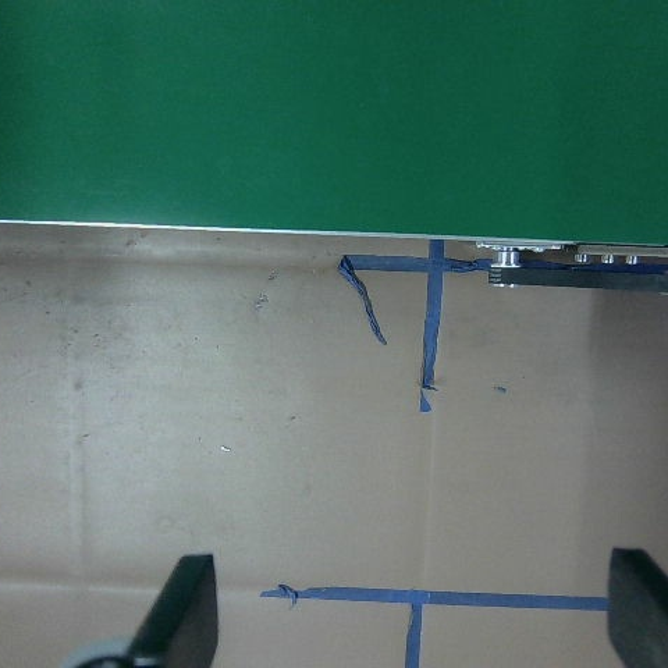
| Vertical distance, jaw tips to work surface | 29 cm. |
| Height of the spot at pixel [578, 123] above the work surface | 7 cm. |
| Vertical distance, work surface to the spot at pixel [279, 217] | 7 cm. |
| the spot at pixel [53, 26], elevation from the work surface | 7 cm. |
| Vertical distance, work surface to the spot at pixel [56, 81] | 7 cm. |
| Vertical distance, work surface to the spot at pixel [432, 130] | 7 cm. |
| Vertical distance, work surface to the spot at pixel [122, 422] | 0 cm. |
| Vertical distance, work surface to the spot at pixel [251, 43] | 7 cm. |
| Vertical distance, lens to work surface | 44 cm. |
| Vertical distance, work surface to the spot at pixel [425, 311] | 0 cm. |
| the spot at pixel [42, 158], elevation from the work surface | 7 cm. |
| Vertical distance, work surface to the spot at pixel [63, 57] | 7 cm. |
